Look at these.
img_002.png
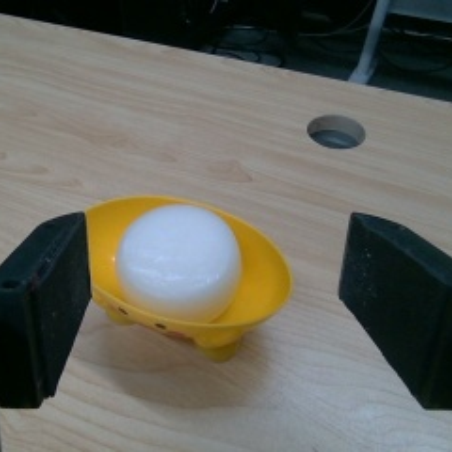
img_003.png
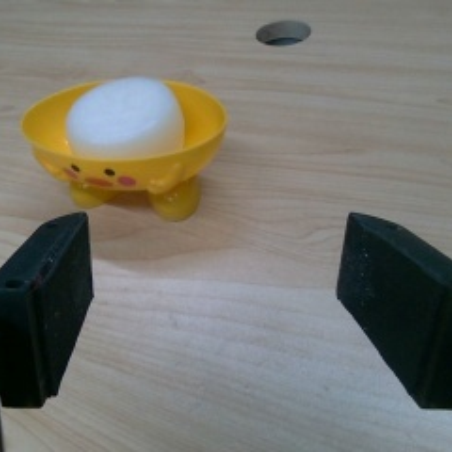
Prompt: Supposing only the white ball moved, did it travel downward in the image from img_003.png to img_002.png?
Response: yes

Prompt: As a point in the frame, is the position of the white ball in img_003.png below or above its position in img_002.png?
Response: above

